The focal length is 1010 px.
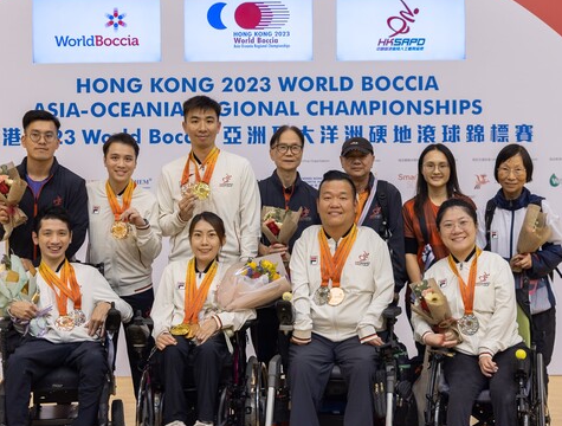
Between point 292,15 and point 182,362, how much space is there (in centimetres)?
347

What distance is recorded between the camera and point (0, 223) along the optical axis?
4437 mm

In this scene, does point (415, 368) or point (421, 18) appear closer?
point (415, 368)

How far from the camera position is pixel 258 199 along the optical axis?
15.0 feet

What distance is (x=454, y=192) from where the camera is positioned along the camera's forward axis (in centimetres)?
459

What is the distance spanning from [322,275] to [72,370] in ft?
3.62

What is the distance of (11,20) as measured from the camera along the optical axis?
6.90 m

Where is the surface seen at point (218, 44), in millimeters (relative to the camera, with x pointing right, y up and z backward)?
(-428, 1147, -6905)

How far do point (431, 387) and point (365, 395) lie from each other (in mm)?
265

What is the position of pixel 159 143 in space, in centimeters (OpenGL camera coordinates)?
(-83, 47, -688)

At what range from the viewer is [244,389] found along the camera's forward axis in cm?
418

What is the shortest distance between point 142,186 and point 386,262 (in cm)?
300

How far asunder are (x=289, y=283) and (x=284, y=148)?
0.69m

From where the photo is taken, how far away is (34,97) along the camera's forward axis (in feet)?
22.6

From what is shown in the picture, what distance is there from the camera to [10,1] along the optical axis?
690 centimetres

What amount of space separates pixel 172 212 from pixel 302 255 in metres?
0.70

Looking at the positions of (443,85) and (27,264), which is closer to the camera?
(27,264)

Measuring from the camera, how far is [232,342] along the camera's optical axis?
4191mm

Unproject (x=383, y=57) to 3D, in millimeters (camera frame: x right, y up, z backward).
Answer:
(696, 1054, -6925)

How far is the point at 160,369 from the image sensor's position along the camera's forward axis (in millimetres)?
4124

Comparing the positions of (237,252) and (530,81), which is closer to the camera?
(237,252)
